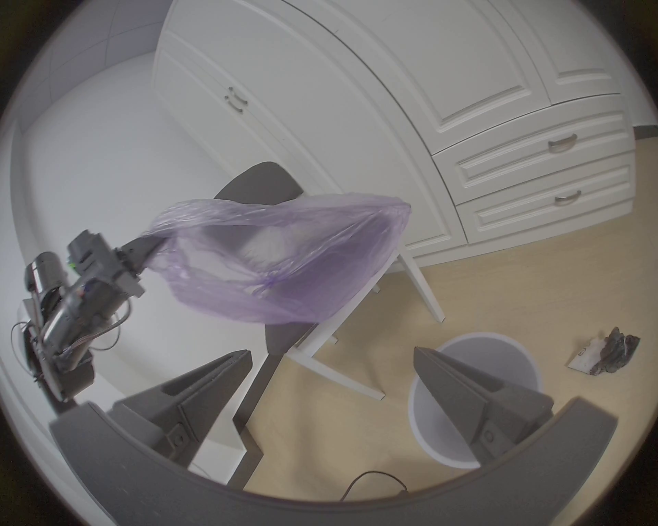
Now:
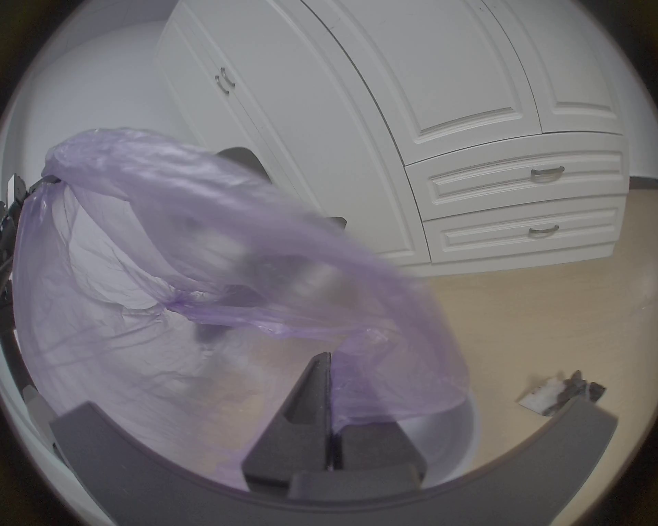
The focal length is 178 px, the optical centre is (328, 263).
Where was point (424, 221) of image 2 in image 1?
[456, 205]
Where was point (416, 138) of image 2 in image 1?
[439, 128]
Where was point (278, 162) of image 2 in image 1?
[306, 171]
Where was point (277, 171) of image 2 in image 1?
[306, 179]
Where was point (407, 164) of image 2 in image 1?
[434, 154]
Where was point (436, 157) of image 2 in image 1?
[459, 143]
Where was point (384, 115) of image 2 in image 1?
[404, 111]
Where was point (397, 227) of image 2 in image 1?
[432, 215]
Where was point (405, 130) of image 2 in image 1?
[427, 122]
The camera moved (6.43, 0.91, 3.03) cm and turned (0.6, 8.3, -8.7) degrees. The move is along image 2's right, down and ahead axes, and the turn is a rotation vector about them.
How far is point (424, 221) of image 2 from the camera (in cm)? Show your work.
Match in image 1: (456, 205)
Lens distortion: too large to triangulate
Depth ≈ 52.3 cm
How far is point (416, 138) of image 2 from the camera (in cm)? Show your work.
Match in image 1: (439, 128)
Lens distortion: too large to triangulate
Depth ≈ 37.3 cm
